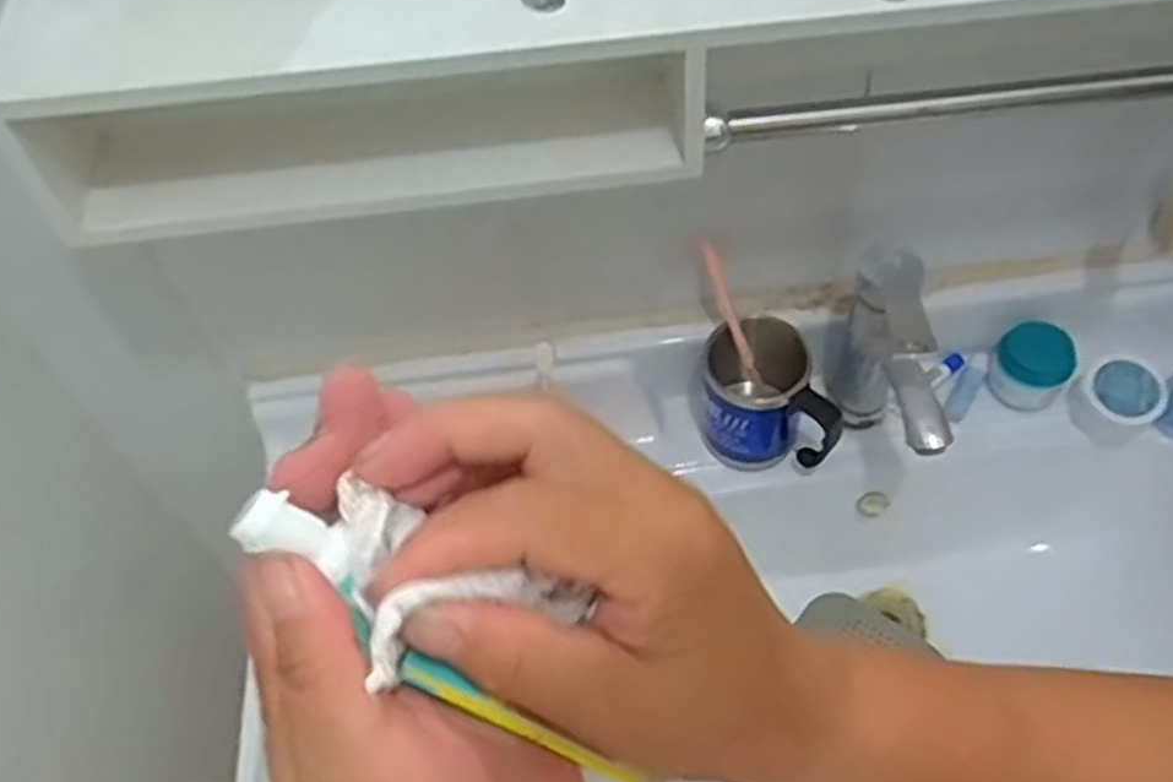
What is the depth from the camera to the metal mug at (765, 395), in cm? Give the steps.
Opposite edges: (769, 314), (769, 467)
Physical span across the view ~ 12.6 cm
Apparent span = 467 - 314 = 153 px
Focal length ~ 970 px
Depth = focal length * physical span / apparent span = 970 * 12.6 / 153 = 79.9 cm
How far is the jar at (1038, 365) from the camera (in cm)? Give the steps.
Opposite edges: (1032, 319), (1032, 411)
Physical span across the view ~ 7.9 cm
Apparent span = 411 - 319 = 92 px
Depth = focal length * physical span / apparent span = 970 * 7.9 / 92 = 83.3 cm
